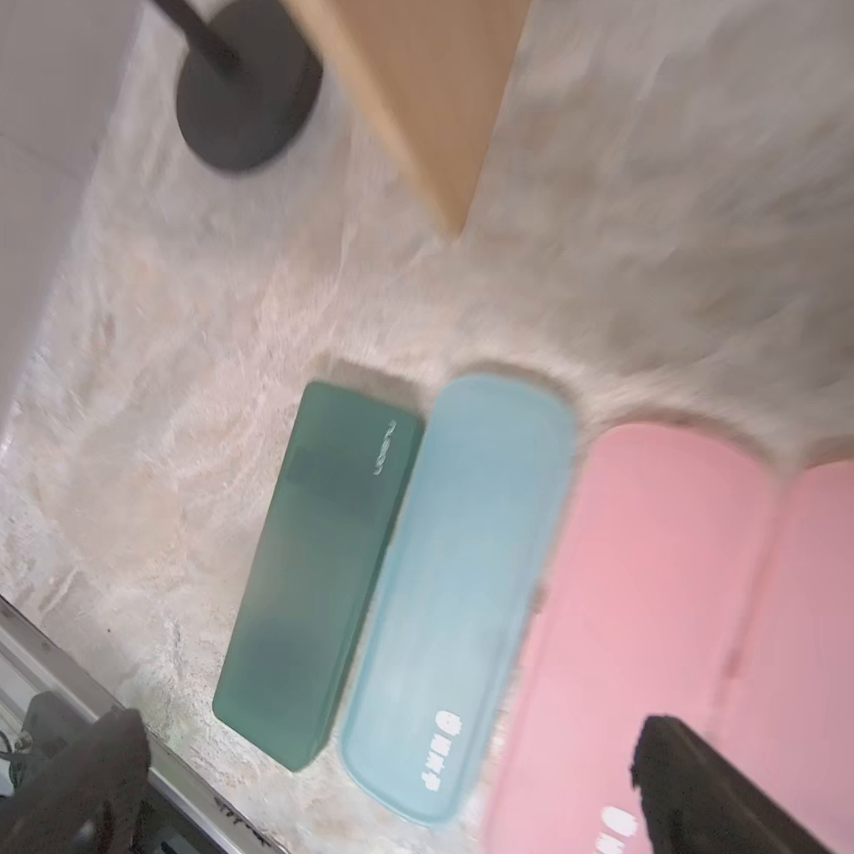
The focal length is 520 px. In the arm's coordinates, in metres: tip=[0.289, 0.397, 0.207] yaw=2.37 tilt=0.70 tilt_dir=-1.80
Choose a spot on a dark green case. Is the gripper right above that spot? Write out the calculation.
Dark green case: at (351, 443)
Spot straight below the gripper: (536, 590)
Gap right in the picture ≈ -0.105 m
Gap up in the picture ≈ 0.075 m
Picture right, in the arm's axes = (cos(yaw), sin(yaw)) = (cos(2.37), sin(2.37)) = (-0.717, 0.697)
Picture up, in the arm's axes = (-sin(yaw), cos(yaw)) = (-0.697, -0.717)
Move = gap right · picture right + gap up · picture up = -0.105 · (-0.717, 0.697) + 0.075 · (-0.697, -0.717) = (0.023, -0.127) m
Target = tip + move = (0.289, 0.397) + (0.023, -0.127) = (0.312, 0.270) m
Length of the move = √(0.023² + (-0.127)²) = 0.129 m
Lined up (within 0.02 m)? 0.129 ≥ 0.02, so no
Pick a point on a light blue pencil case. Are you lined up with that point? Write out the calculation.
Light blue pencil case: at (490, 482)
Spot straight below the gripper: (536, 590)
Gap right in the picture ≈ -0.023 m
Gap up in the picture ≈ 0.052 m
Picture right, in the arm's axes = (cos(yaw), sin(yaw)) = (cos(2.37), sin(2.37)) = (-0.717, 0.697)
Picture up, in the arm's axes = (-sin(yaw), cos(yaw)) = (-0.697, -0.717)
Move = gap right · picture right + gap up · picture up = -0.023 · (-0.717, 0.697) + 0.052 · (-0.697, -0.717) = (-0.020, -0.053) m
Target = tip + move = (0.289, 0.397) + (-0.020, -0.053) = (0.269, 0.344) m
Length of the move = √((-0.020)² + (-0.053)²) = 0.057 m
Lined up (within 0.02 m)? 0.057 ≥ 0.02, so no
